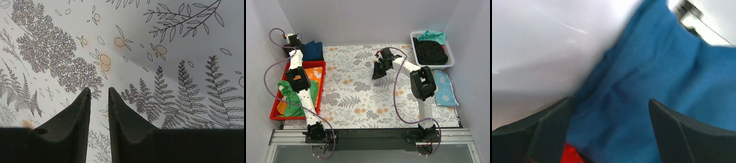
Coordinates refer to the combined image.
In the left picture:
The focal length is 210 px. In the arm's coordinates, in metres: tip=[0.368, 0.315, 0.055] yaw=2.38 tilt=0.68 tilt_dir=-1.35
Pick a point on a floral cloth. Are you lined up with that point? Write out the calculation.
Floral cloth: pixel (99, 90)
Spot straight below the gripper: (125, 68)
Gap right in the picture ~ -0.027 m
Gap up in the picture ~ -0.035 m
Picture right, in the arm's axes = (cos(yaw), sin(yaw)) = (cos(2.38), sin(2.38)) = (-0.724, 0.690)
Picture up, in the arm's axes = (-sin(yaw), cos(yaw)) = (-0.690, -0.724)
Move = gap right * picture right + gap up * picture up = -0.027 * (-0.724, 0.690) + (-0.035) * (-0.690, -0.724) = (0.044, 0.007) m
Goal = tip + move = (0.368, 0.315) + (0.044, 0.007) = (0.412, 0.322) m
Distance to move = sqrt(0.044**2 + 0.007**2) = 0.045 m
Lined up (within 0.02 m)? 0.045 >= 0.02, so no
